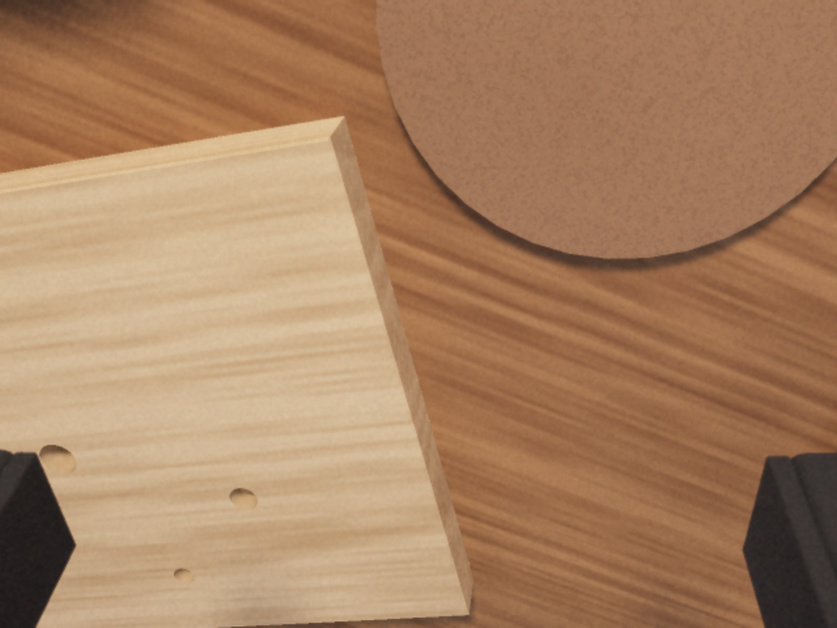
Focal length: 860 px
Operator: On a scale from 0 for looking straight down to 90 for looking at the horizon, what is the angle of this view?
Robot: 33 deg
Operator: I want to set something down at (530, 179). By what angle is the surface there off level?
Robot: 0 deg
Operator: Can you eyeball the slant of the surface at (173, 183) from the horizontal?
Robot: 0 deg
